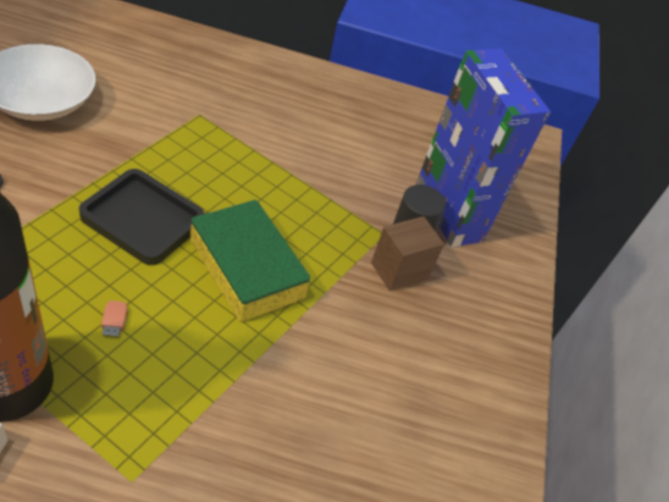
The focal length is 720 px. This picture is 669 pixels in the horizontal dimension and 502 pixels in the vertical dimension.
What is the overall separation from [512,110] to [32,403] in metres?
0.478

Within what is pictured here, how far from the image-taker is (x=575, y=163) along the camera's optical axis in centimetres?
232.6

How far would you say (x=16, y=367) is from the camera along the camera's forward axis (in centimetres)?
51.7

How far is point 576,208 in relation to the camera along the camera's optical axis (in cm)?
218.2

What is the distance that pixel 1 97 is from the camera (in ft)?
2.618

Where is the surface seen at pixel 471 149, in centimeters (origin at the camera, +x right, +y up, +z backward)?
(13.4, 9.8, -72.3)

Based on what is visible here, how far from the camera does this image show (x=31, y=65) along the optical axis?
833 mm

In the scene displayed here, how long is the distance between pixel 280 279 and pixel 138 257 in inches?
5.55

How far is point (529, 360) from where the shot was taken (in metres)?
0.703

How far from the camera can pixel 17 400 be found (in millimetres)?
545

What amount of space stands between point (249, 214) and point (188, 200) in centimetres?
7.1

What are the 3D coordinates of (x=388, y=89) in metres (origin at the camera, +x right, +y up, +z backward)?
(0.069, 0.207, -0.954)

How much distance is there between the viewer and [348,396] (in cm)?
63.8

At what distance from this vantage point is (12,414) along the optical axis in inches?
21.89

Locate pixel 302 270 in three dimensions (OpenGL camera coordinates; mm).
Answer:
(-31, -19, -680)
